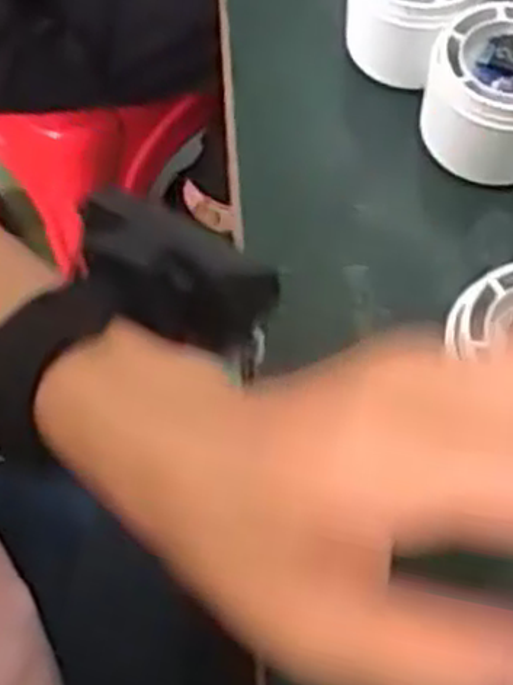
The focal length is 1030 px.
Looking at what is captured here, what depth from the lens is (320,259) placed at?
41.3 cm

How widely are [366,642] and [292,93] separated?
27.3 centimetres

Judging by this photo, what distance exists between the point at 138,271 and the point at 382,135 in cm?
16.7

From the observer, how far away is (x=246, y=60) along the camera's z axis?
460 mm

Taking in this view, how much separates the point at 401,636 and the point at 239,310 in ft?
0.401

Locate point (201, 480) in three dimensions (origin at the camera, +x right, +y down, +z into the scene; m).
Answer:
(-0.014, 0.034, 0.267)

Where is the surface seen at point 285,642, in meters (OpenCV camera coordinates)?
(0.007, 0.069, 0.252)

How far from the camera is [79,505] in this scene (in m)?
0.531

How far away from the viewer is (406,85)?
1.412 feet

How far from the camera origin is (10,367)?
314 mm

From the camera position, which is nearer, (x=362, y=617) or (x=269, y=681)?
(x=362, y=617)

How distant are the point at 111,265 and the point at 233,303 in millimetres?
40

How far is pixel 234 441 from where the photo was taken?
0.874 ft

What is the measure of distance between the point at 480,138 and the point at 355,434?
0.606 ft

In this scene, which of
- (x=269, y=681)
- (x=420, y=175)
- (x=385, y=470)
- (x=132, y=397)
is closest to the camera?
(x=385, y=470)

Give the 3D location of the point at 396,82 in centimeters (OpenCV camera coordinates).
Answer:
(6.0, -11.1, 43.3)

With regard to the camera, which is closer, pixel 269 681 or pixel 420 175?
pixel 269 681

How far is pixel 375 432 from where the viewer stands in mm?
244

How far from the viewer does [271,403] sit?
10.57 inches

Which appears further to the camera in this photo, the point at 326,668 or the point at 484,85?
the point at 484,85

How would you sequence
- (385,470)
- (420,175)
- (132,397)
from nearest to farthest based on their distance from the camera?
1. (385,470)
2. (132,397)
3. (420,175)

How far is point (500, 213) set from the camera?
1.360 ft

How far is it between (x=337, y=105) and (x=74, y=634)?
288mm
